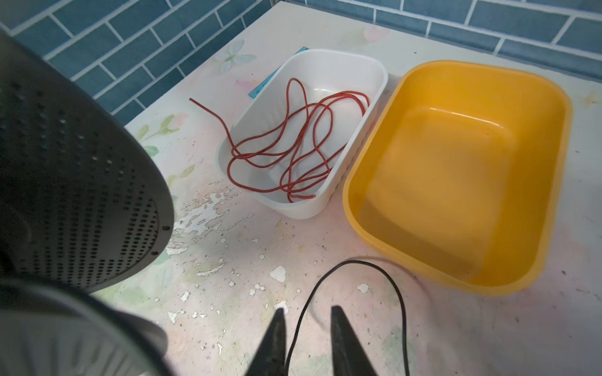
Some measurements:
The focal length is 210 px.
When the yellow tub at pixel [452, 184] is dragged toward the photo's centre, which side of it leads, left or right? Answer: left
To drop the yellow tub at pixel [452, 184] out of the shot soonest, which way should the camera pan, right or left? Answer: left
